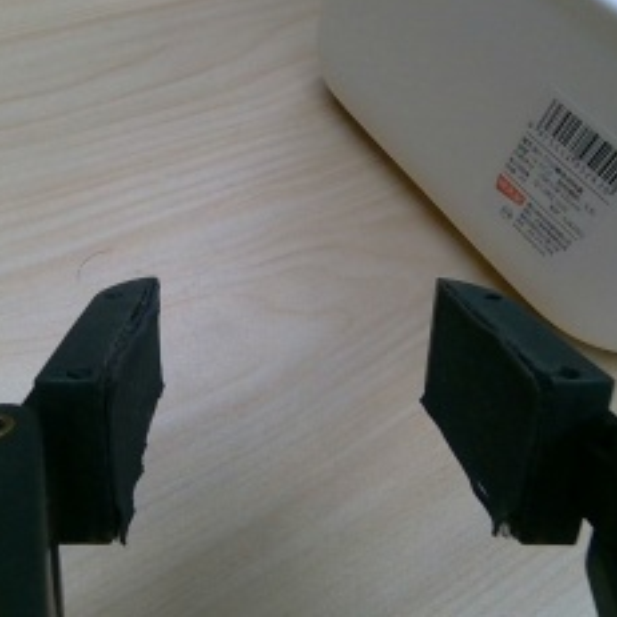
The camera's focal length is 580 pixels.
Prompt: Compared to 1 cm, is the barcode sticker at 567,169 wider? Reply YES or NO.
Response: YES

Prompt: Range to the barcode sticker at 567,169? No need to be exact.
Response: approximately 14 cm

